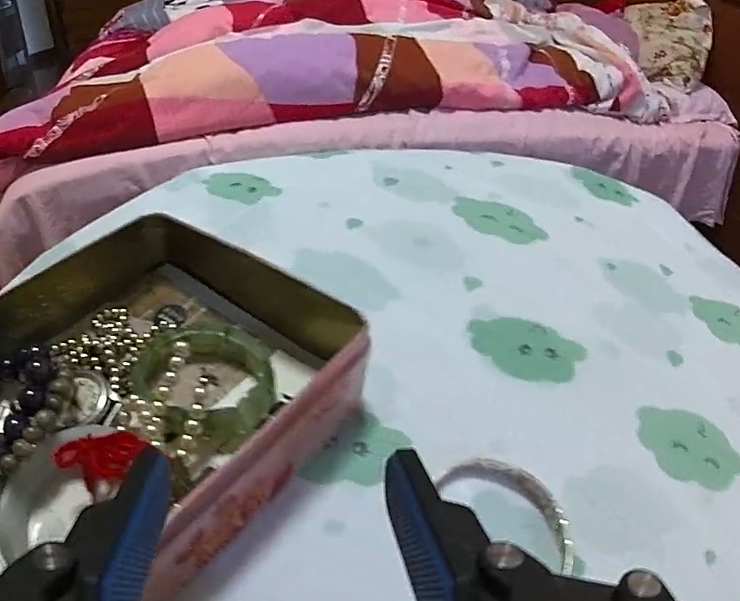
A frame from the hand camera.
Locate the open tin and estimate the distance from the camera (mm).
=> [286, 471], 179 millimeters
